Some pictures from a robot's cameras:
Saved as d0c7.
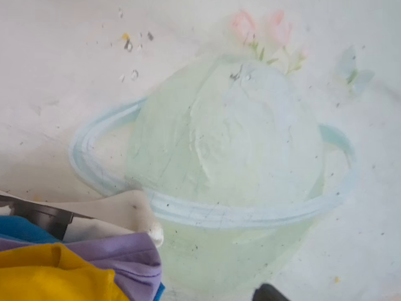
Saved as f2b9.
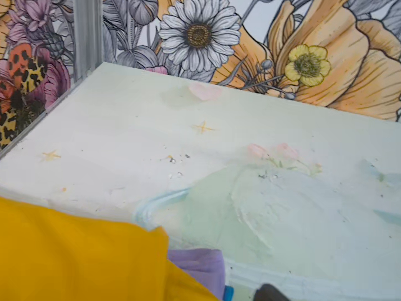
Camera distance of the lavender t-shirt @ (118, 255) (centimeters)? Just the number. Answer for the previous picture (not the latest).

17.5

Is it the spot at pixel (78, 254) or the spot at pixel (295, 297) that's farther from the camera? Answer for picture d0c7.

spot at pixel (295, 297)

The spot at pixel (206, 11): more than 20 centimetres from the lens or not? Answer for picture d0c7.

yes

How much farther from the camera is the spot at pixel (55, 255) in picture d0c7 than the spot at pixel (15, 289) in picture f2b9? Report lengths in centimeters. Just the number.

2.7

